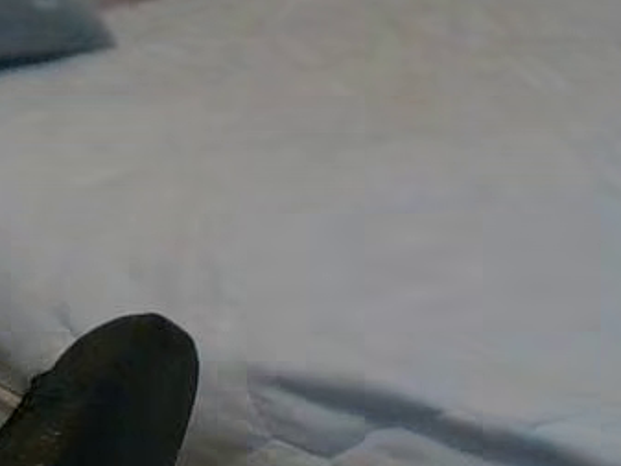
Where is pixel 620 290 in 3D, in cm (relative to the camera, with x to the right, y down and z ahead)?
(18.1, 3.4, 42.9)

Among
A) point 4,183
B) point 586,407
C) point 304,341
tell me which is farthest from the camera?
point 4,183

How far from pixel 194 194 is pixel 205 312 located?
0.144m

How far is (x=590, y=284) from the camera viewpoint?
0.436 m

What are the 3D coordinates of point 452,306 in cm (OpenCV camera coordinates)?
(8.2, 4.4, 43.4)

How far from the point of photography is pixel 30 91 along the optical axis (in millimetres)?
836

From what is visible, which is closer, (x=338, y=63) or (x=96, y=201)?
(x=96, y=201)

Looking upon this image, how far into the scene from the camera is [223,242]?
524mm

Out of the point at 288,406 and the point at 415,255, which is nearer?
the point at 288,406

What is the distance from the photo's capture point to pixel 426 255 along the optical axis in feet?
1.586

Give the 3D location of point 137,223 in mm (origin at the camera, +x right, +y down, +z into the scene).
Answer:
(-125, -5, 560)

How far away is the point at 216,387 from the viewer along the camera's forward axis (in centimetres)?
43.2

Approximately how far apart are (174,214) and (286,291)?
13.7 cm

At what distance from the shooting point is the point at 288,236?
0.521m

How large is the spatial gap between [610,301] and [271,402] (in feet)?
0.662

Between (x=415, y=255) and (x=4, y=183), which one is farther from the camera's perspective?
(x=4, y=183)

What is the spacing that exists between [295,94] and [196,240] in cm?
27.1

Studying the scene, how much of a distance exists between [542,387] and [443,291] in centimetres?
9.9

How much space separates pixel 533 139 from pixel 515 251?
0.173 metres

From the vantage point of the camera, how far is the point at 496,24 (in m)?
0.903

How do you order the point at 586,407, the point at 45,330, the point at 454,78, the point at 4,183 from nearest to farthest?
the point at 586,407
the point at 45,330
the point at 4,183
the point at 454,78

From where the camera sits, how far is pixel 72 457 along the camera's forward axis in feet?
0.219

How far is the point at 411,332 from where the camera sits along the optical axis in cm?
41.8
